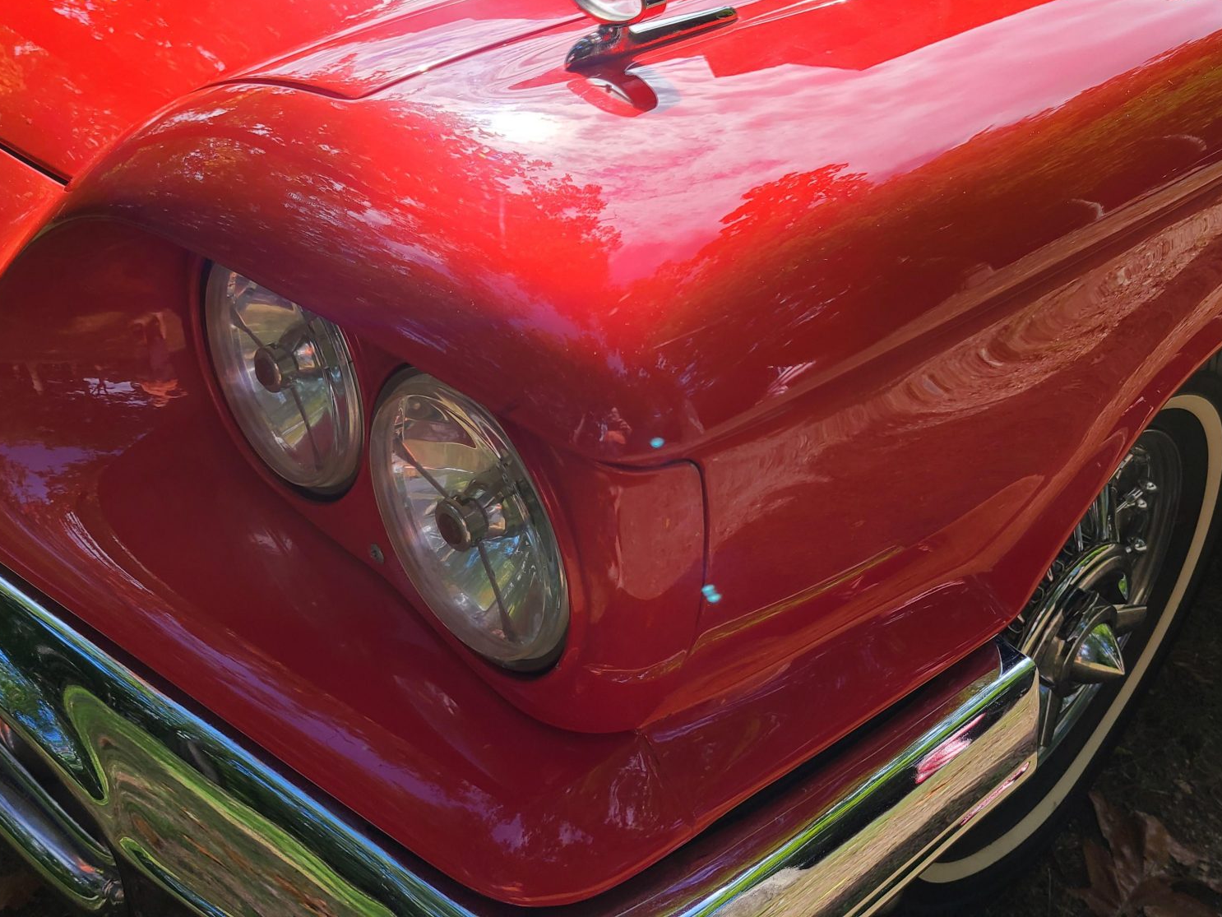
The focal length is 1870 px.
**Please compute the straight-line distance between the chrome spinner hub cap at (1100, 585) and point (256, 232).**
0.86 meters

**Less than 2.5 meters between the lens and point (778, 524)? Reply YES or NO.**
YES

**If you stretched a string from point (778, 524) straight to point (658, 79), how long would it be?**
0.33 meters

